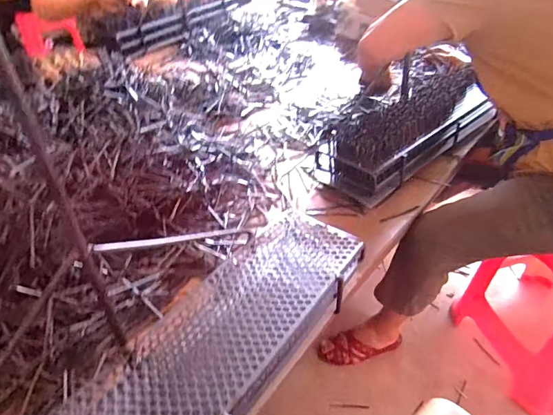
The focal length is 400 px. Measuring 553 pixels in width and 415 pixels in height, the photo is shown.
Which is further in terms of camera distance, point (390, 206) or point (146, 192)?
point (390, 206)

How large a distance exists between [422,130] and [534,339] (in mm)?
599

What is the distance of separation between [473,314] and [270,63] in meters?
1.02

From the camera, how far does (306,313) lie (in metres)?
0.50

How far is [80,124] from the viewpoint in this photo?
3.069 feet

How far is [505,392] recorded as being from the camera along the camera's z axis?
0.99 m

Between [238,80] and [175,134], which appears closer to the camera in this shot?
[175,134]

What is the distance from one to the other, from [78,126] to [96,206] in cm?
35.2

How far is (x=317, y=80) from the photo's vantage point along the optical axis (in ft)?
4.22

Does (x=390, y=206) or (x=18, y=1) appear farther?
(x=18, y=1)

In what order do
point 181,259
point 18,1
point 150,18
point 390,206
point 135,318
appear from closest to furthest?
1. point 135,318
2. point 181,259
3. point 390,206
4. point 150,18
5. point 18,1

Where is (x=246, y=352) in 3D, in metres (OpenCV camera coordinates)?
(-0.034, 0.168, 0.460)

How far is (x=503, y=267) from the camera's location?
4.335ft

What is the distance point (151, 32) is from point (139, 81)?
527mm

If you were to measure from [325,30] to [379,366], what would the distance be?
4.137 feet

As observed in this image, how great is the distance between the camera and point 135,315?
60.4 cm

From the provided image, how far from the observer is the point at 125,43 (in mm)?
1367

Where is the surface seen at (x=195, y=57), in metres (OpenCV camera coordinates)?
(-0.272, -0.510, 1.412)

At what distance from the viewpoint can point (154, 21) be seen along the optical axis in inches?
57.60

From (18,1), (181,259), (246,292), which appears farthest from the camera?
(18,1)

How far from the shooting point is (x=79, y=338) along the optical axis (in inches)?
22.22

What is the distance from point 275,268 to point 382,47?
0.56 metres

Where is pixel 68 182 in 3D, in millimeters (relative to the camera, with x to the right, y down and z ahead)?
(-329, -39, 673)
